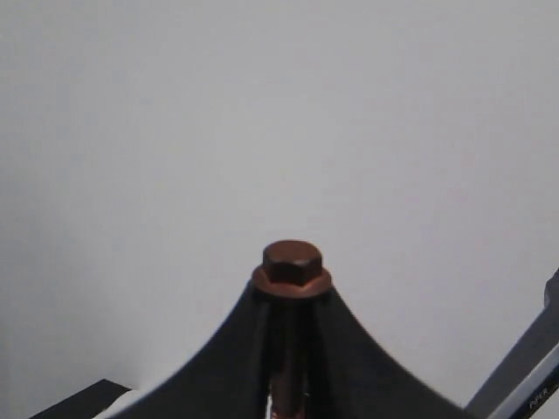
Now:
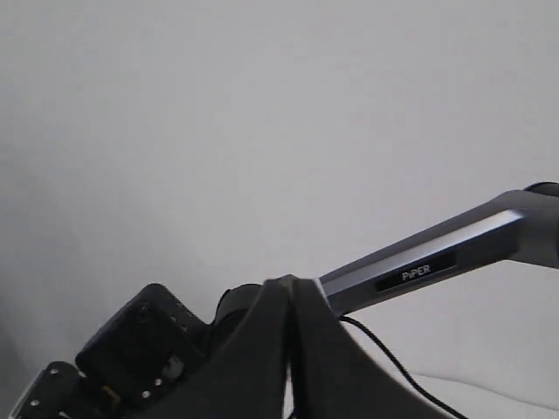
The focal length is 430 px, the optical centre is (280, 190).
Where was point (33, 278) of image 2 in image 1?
out of view
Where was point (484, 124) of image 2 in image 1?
[399, 221]
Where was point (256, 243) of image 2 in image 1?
[170, 296]
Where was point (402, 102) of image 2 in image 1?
[332, 187]
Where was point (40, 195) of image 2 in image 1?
out of view
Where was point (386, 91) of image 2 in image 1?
[320, 174]
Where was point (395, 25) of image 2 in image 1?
[337, 119]
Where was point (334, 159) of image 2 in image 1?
[263, 226]
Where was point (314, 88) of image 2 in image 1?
[256, 157]
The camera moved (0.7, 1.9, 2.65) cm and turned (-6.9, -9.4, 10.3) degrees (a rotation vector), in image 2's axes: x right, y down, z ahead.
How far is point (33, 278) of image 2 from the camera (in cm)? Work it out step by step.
Same point in image 1: out of view, so can't triangulate
Depth by eye: about 107.1 cm
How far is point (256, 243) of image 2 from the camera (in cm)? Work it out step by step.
Same point in image 1: (170, 296)
Lens distortion: small
Without the rotation = (170, 296) rotated by (6.9, 9.4, -10.3) degrees = (259, 252)
Parallax in y = 252 - 243 = 9 px, too small to triangulate
Depth by eye: about 82.9 cm
